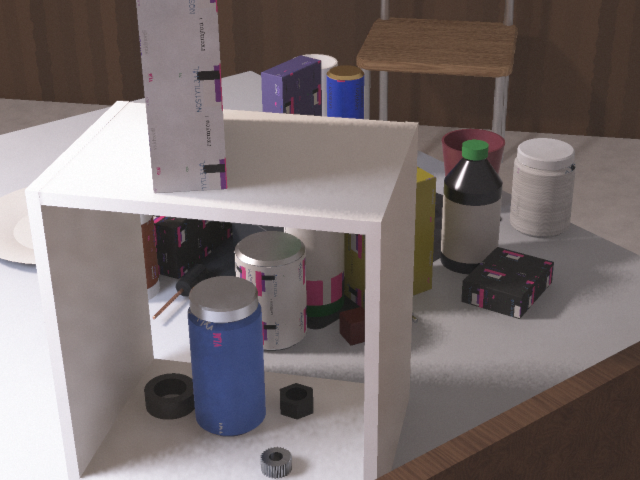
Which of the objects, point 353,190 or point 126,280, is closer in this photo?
point 353,190

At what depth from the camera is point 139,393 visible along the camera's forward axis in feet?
3.661

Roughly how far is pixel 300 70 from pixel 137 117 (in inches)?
19.33

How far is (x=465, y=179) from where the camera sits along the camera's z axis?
1.291 m

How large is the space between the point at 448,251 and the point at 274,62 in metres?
2.684

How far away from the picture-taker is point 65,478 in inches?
40.20

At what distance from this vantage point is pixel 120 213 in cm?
104.1

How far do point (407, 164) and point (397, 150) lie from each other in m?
0.015

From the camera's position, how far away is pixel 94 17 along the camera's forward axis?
3.980 m

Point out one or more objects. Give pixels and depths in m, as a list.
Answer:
- screwdriver [187,284]: 1.289 m
- nut [296,401]: 1.073 m

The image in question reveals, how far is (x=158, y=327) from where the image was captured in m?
1.243

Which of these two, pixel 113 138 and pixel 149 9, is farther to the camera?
pixel 113 138

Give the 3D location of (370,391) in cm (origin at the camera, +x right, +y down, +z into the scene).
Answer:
(4.0, 12.0, 89.0)

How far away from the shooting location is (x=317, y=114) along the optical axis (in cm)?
152.0

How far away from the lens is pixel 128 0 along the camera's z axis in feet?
12.876

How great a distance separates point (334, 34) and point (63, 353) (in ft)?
9.881

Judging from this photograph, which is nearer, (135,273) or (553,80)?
(135,273)

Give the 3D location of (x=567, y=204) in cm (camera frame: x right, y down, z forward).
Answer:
(30.9, -4.4, 140.1)
